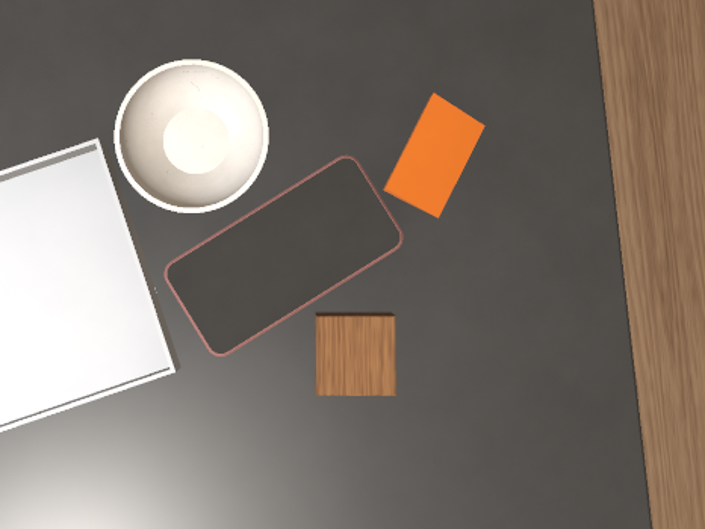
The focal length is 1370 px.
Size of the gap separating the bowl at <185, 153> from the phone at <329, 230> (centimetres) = 2.0
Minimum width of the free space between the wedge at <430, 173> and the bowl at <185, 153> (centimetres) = 8.1
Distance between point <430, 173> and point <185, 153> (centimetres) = 16.6
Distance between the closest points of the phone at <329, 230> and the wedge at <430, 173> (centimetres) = 0.4
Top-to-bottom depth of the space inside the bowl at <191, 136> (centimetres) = 3.8
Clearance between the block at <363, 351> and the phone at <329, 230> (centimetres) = 0.7
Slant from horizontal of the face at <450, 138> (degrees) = 36
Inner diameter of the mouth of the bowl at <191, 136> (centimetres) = 9.4
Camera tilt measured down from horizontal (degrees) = 88
